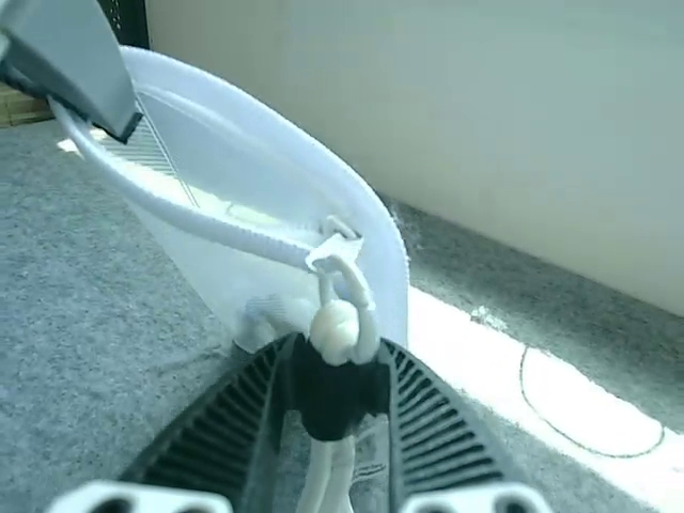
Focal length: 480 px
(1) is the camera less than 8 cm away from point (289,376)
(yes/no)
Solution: No.
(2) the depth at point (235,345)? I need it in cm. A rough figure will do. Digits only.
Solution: 32
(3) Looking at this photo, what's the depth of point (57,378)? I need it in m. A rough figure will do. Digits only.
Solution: 0.29
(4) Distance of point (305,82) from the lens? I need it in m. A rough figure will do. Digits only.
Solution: 0.57
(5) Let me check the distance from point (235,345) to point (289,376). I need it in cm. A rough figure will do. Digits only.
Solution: 22
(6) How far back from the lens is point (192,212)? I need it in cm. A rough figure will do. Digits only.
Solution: 12
